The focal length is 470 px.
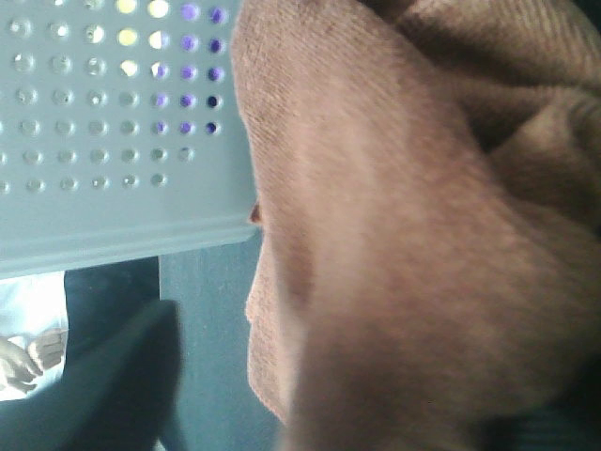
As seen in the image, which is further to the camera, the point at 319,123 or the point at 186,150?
the point at 186,150

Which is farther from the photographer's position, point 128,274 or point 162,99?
point 128,274

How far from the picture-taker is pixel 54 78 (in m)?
0.151

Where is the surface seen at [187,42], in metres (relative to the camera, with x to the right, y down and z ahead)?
(-0.040, -0.058, 0.165)

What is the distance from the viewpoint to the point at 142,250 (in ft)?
0.612

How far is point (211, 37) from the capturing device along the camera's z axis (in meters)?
0.168

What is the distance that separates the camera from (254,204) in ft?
0.661

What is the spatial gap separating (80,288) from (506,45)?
0.919m

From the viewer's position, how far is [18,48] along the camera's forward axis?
0.144 metres

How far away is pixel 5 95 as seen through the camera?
0.147 metres

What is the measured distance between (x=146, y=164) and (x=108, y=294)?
0.795 meters

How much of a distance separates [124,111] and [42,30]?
0.109ft

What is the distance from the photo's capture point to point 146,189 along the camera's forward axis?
178 mm

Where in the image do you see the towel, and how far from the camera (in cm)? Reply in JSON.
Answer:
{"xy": [404, 235], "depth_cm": 10.8}

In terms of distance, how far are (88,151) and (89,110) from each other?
14 mm

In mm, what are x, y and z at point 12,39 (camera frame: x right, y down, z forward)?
(-87, -51, 143)

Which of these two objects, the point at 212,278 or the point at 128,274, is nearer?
the point at 212,278

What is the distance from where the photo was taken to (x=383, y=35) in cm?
11.5
